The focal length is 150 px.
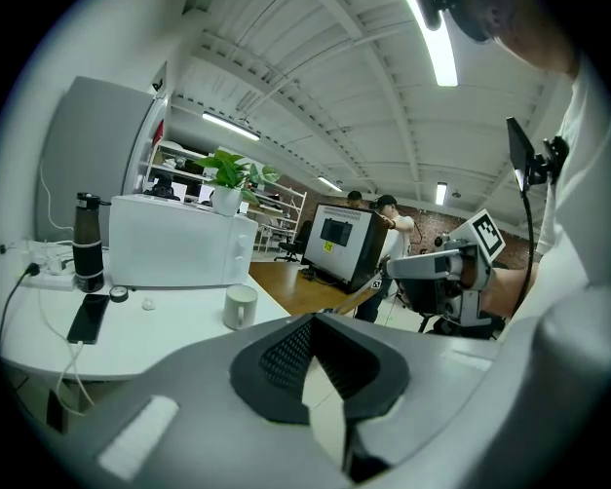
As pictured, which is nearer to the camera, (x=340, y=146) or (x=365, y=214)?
(x=365, y=214)

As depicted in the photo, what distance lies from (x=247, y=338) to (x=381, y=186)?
512.3 cm

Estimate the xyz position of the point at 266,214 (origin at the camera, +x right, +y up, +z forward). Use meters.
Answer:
(-0.953, 0.729, 3.501)

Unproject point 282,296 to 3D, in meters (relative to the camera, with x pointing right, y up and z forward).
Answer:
(-0.099, -0.221, 0.600)

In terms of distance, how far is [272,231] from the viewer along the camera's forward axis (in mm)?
3723

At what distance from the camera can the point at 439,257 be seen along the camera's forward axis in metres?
0.147

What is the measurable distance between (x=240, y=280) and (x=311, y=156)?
13.580 feet

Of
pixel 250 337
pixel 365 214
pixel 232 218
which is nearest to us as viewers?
pixel 250 337

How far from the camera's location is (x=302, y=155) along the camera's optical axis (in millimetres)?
3779

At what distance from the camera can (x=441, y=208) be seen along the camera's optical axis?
326.0 cm

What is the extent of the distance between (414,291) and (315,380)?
1.254 metres

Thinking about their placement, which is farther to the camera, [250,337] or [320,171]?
[320,171]

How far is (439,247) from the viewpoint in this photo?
19.3 centimetres

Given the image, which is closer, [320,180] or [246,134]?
[246,134]

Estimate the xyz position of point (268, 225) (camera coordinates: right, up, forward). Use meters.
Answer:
(-0.923, 0.476, 3.596)

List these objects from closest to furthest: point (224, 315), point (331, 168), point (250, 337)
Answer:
point (250, 337) < point (224, 315) < point (331, 168)

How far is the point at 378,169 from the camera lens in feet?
10.742

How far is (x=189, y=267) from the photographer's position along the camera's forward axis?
15.08 inches

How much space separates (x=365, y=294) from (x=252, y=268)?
2.337 ft

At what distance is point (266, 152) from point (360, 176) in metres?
2.738

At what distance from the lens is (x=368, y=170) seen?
3.556 metres

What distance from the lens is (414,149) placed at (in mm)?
1993

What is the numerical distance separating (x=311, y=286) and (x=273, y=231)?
3149 mm
